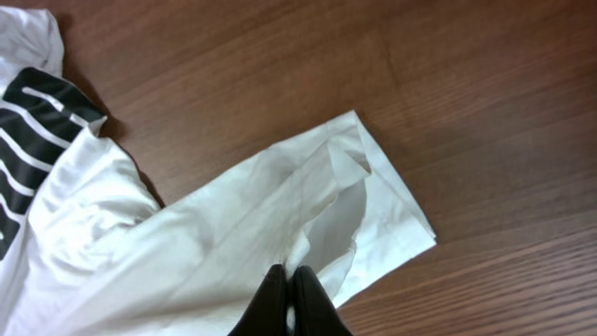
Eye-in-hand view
the depth at point (563, 307)? Say it as you would aloud.
Answer: Ten inches.
How far into the scene is point (253, 113), counting from the camera? Say it as you would aloud.
Answer: Eleven inches.
Which one's nearer, point (425, 87) or point (38, 271)?
Answer: Point (425, 87).
What's the distance to point (95, 149) from the camera position? Say it as you would aloud.
Answer: Twelve inches.
